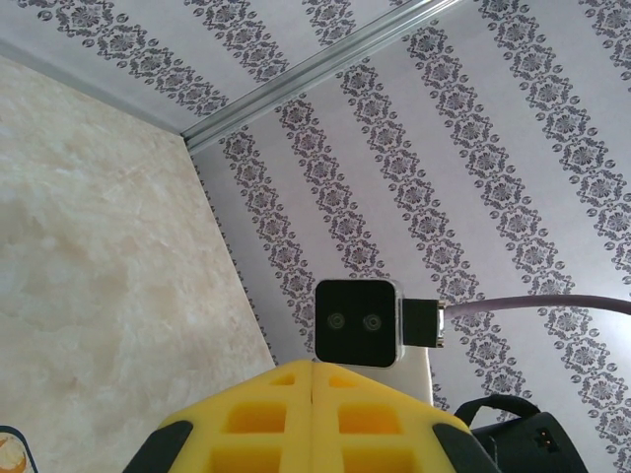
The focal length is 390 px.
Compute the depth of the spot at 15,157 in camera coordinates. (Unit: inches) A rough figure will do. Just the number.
14
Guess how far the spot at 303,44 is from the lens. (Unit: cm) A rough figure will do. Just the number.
68
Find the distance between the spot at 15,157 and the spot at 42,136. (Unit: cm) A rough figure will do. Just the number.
5
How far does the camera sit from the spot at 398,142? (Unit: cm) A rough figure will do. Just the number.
71
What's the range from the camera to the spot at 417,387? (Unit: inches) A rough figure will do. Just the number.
7
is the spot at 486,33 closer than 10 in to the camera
no
